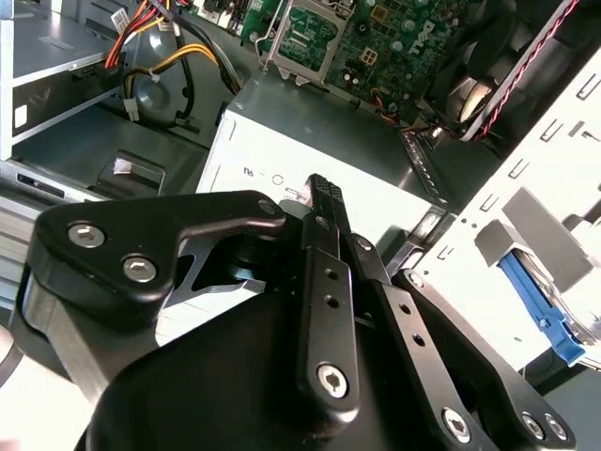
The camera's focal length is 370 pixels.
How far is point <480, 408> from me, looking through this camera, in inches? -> Point <480, 408> sits about 3.4 in away.
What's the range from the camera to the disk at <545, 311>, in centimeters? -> It's about 30.8 cm away.
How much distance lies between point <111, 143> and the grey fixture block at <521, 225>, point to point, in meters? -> roughly 0.368 m
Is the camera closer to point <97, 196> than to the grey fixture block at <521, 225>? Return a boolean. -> true
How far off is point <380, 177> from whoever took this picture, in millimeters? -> 214 mm.
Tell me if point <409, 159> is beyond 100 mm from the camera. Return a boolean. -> true
